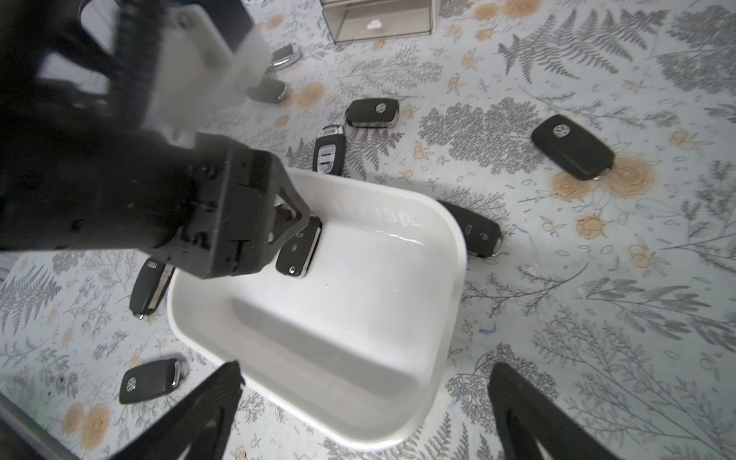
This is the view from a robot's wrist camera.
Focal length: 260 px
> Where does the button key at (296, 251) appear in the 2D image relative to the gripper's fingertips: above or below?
Above.
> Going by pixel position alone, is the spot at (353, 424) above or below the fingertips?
Below.
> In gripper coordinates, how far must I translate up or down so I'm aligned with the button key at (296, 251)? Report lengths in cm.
Down by 4.9 cm.
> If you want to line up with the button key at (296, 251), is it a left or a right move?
Left.
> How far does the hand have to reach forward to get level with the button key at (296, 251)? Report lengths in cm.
16.6 cm.
